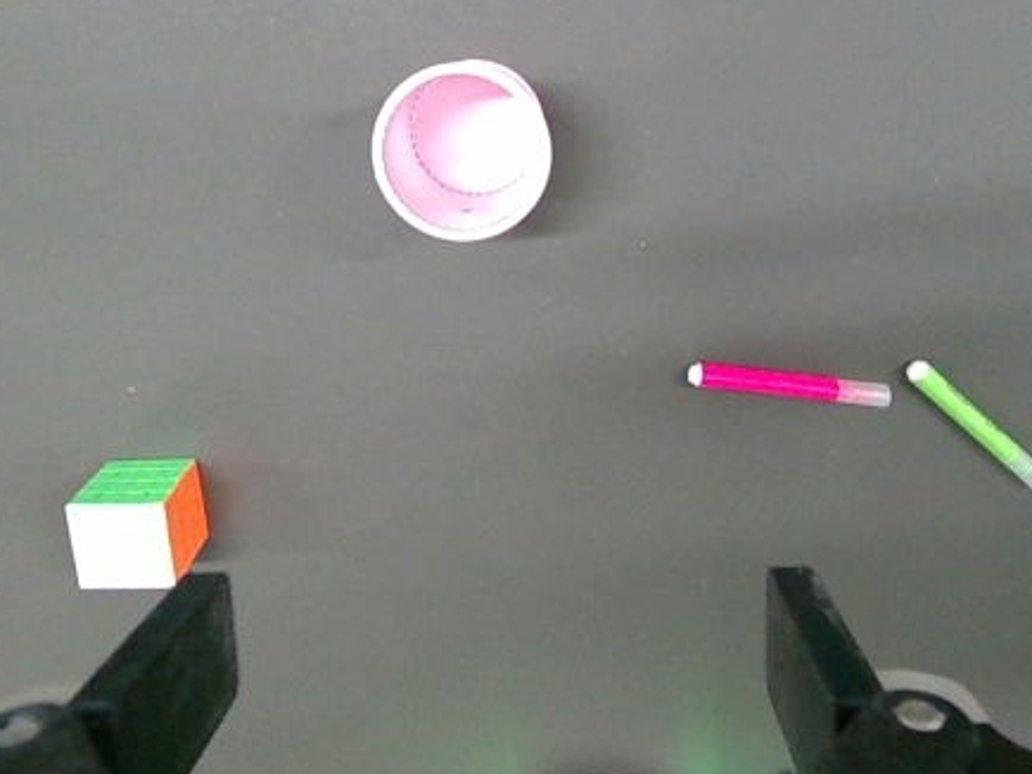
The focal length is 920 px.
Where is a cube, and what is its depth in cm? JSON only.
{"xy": [136, 521], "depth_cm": 56.5}
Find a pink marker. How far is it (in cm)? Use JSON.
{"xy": [727, 378], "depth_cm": 59.4}
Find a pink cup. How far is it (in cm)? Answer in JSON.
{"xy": [463, 136], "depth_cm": 55.5}
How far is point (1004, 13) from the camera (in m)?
0.542
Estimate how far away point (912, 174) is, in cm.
56.9
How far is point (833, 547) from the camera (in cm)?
64.2
